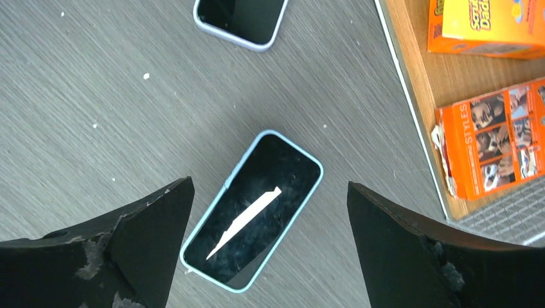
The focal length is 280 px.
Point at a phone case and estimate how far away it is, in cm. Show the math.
Location: (269, 131)
Endpoints: (207, 279), (297, 145)
Size in the image = √((297 - 207)² + (279 - 145)²) = 161 px
Physical size ≈ 15.2 cm
Depth = focal length × physical size / size in the image = 280 × 15.2 / 161 = 26.4 cm
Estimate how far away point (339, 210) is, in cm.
29.1
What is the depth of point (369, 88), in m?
0.286
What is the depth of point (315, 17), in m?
0.270
